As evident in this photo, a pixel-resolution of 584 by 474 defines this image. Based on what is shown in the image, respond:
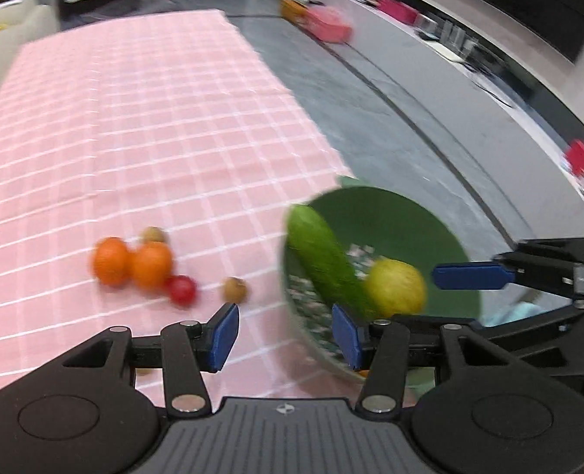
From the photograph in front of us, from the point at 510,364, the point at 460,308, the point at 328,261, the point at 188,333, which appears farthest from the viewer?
the point at 460,308

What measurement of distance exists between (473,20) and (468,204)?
102.5 centimetres

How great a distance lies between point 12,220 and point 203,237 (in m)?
0.254

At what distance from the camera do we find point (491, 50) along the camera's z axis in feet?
3.896

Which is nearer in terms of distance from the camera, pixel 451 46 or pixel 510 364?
pixel 510 364

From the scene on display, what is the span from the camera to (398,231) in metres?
0.339

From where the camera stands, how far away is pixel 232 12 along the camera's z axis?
188.4 cm

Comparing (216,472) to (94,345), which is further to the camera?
(94,345)

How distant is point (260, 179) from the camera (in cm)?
39.9

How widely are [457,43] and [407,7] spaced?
1.468ft

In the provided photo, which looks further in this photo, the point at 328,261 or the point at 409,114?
the point at 409,114

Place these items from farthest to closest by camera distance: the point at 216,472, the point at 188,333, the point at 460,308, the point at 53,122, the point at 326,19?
the point at 326,19
the point at 53,122
the point at 460,308
the point at 188,333
the point at 216,472

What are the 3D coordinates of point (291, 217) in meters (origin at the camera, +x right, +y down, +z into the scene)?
(-0.001, -0.015, 0.247)

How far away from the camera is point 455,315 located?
28.2 cm

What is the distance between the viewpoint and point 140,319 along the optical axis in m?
0.268

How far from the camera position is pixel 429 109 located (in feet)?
4.752

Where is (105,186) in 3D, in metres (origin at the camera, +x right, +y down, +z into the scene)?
(-0.227, -0.061, 0.343)

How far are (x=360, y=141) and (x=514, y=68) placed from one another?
949mm

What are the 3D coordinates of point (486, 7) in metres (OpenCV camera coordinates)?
(0.977, -1.134, 1.076)

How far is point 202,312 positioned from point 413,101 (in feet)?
5.265

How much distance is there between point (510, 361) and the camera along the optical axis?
0.068m

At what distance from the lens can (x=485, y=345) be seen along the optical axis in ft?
0.261

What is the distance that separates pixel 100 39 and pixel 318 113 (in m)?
0.875
